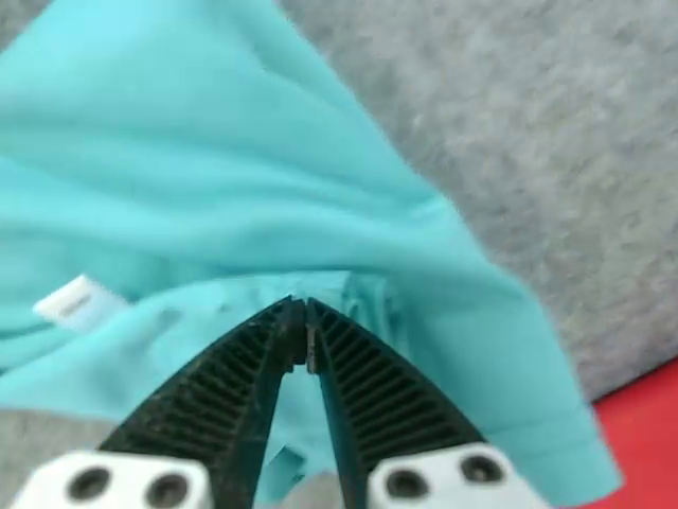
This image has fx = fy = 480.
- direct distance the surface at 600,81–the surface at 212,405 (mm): 125
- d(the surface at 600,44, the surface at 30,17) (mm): 147
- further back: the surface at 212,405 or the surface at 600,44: surface at 600,44
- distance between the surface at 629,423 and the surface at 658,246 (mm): 63
